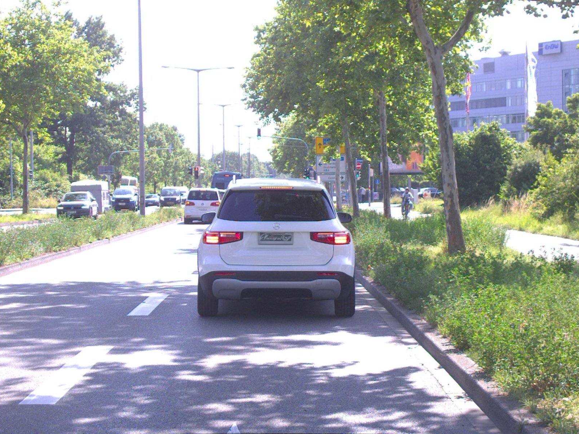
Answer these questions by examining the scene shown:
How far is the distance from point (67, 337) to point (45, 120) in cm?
6114

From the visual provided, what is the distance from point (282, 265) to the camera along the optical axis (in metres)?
13.5

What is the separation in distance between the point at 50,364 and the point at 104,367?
1.63ft

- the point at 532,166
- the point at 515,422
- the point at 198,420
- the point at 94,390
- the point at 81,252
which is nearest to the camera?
the point at 515,422

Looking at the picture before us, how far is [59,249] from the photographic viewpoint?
26145mm

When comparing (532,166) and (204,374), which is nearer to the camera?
(204,374)

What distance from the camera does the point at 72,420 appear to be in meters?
8.09

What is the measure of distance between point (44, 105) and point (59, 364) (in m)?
61.6

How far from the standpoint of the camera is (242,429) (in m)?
7.79

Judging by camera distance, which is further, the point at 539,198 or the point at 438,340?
the point at 539,198

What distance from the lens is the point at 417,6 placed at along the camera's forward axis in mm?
24447

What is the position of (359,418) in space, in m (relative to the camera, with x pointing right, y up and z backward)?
(0.46, -1.32, -8.16)

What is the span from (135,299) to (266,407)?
8.61m

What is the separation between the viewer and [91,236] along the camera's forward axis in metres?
30.0

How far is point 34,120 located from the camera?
73.3 m

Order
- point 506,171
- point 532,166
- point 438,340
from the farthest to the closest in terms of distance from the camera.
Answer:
point 506,171
point 532,166
point 438,340

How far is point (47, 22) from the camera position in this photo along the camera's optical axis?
70.2 meters

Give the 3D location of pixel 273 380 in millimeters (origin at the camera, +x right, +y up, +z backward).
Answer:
(-130, -1274, -9741)

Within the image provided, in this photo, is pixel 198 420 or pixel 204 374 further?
pixel 204 374

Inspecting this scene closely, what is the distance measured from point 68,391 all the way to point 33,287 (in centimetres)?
975

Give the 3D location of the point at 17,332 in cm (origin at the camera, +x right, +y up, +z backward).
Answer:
(-286, -120, -1297)

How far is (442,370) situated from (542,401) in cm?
247

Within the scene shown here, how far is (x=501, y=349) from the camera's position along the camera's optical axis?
9.09 metres
